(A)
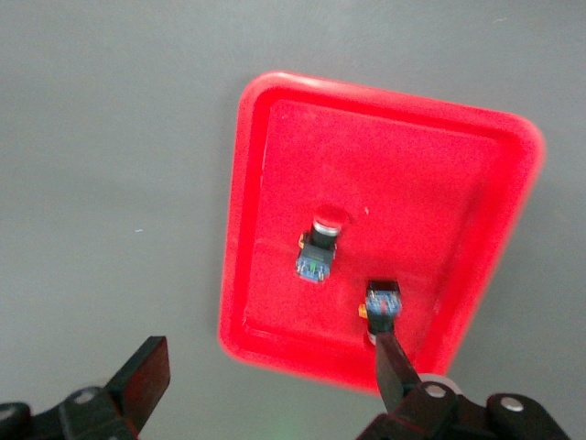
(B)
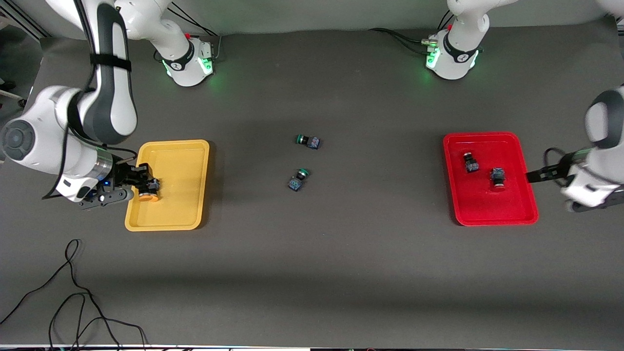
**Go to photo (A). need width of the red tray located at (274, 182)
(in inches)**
My estimate is 10.6 in.

